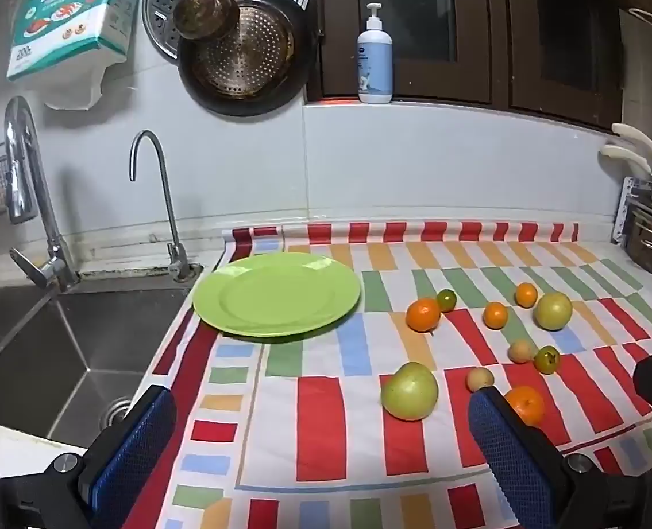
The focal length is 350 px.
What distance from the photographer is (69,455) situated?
0.197ft

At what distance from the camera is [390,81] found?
551 millimetres

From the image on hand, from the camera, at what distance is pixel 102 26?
0.364 m

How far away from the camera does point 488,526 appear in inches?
7.12

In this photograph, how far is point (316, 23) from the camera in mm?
530

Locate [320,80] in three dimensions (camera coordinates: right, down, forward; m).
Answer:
(-0.009, -0.346, 0.597)

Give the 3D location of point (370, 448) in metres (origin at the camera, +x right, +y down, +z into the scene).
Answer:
(0.037, 0.150, 0.259)

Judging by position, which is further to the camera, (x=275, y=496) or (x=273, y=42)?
(x=273, y=42)

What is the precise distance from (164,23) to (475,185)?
0.642 metres

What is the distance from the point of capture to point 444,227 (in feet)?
2.062

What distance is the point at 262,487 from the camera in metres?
0.226

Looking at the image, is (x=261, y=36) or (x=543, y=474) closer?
(x=543, y=474)

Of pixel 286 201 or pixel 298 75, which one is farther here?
pixel 286 201

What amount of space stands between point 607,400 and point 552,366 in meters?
0.080

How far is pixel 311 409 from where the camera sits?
30.1 centimetres

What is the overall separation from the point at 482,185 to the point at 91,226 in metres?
0.801

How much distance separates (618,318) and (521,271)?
190 millimetres
